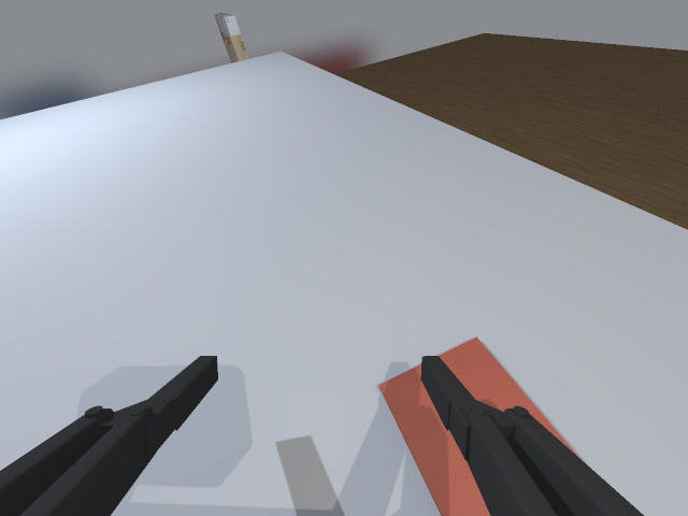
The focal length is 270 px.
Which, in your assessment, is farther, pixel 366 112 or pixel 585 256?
pixel 366 112

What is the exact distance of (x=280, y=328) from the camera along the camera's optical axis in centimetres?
19.3

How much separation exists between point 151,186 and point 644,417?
51.9cm

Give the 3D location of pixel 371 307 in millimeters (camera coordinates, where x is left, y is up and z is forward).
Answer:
(-20, -36, 195)

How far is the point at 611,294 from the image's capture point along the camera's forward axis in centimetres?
17.7

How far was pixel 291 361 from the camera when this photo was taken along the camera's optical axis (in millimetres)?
175

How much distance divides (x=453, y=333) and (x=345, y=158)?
268 mm

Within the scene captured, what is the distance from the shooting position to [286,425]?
15.0 cm

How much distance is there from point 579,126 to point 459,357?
2709 mm

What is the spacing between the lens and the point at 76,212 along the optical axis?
35.6 centimetres

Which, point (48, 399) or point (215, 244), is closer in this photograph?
point (48, 399)

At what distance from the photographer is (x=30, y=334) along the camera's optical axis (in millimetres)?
221

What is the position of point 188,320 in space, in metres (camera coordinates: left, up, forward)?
(0.121, -0.049, 0.209)

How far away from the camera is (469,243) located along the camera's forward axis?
0.225m

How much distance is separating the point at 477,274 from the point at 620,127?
270.7cm

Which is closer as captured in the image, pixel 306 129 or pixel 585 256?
pixel 585 256

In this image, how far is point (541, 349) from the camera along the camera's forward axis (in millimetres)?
159
